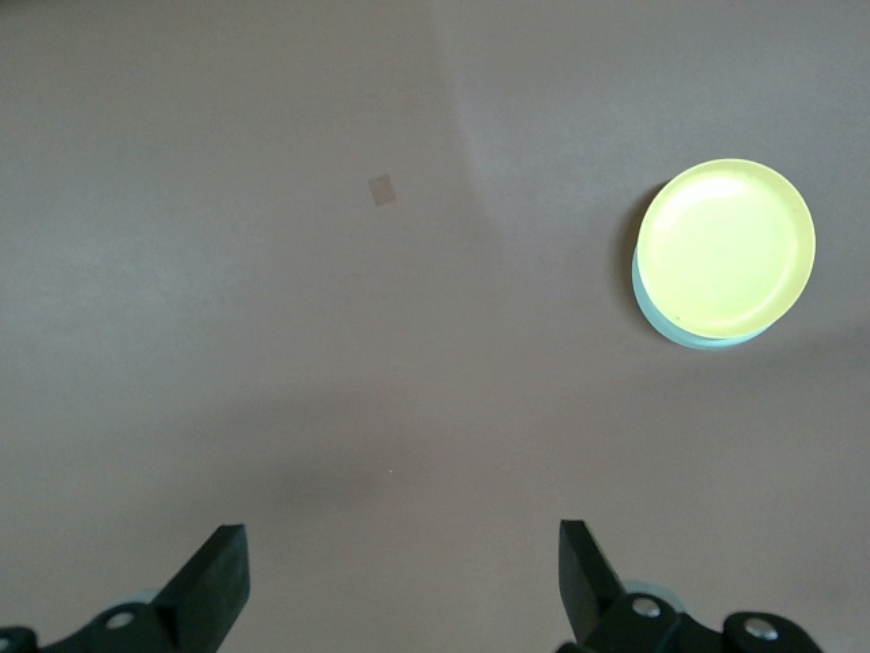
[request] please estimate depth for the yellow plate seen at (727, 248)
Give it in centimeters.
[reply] Around 55.9 centimeters.
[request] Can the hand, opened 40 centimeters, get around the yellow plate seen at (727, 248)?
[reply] Yes.
